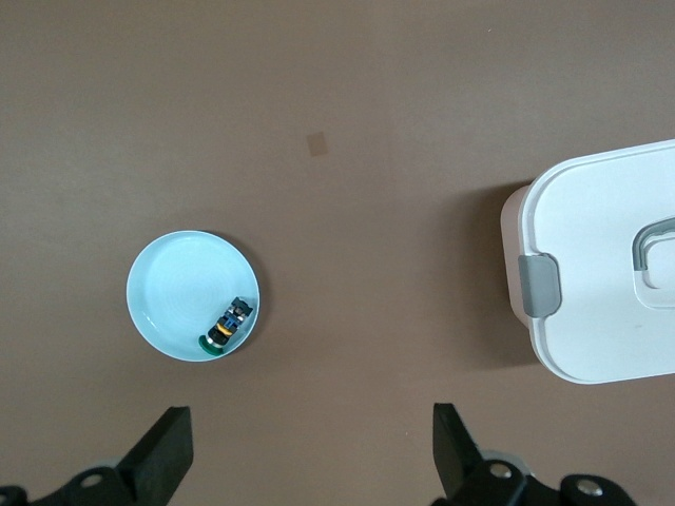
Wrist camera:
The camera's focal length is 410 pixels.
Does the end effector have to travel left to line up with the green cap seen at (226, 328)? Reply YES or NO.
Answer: YES.
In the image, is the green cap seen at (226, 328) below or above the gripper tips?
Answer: Above.
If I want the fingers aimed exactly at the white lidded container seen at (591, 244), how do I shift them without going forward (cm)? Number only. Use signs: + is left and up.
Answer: [-25.7, +5.5]
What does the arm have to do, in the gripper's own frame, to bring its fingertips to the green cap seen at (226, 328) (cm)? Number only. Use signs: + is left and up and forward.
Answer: [+14.3, -6.5, +37.6]
